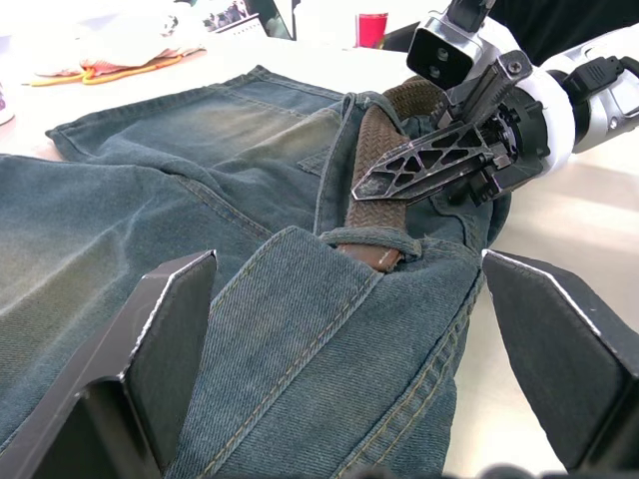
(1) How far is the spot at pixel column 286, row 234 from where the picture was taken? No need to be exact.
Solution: 18 cm
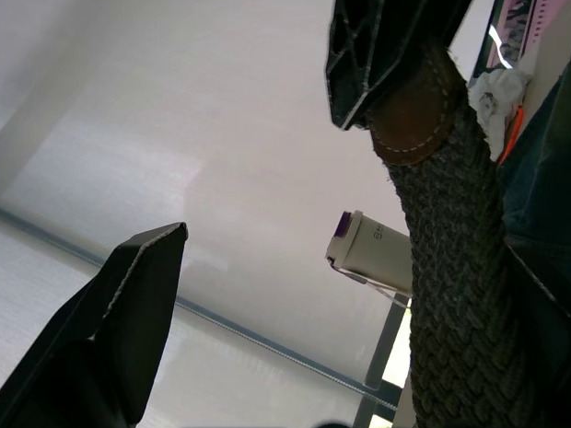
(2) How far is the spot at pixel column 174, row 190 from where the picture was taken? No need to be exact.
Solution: 87 cm
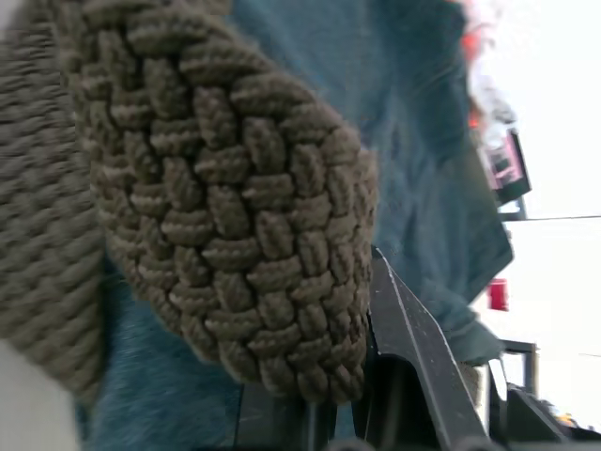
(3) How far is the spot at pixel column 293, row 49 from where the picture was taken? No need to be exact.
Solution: 16 cm
